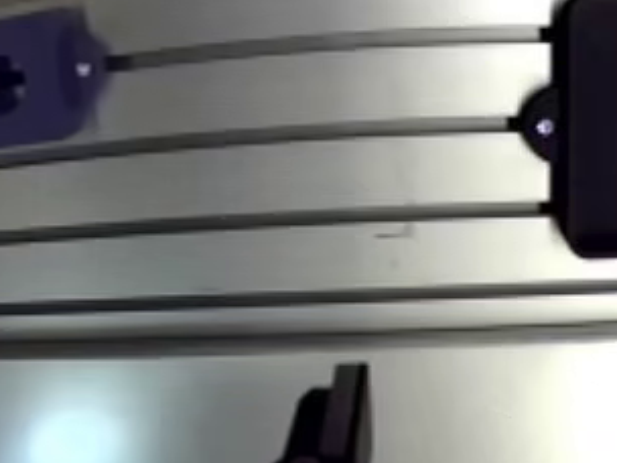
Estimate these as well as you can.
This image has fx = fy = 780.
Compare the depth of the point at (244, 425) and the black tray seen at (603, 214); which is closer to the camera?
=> The black tray seen at (603, 214) is closer.
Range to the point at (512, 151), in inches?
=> I'd say 16.7 inches.
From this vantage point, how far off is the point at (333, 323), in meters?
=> 0.472 meters from the camera.
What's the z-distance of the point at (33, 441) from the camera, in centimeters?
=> The depth is 51.9 centimeters.
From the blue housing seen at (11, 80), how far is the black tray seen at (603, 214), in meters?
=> Estimated: 0.359 meters.
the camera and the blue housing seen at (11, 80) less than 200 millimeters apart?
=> Nope.
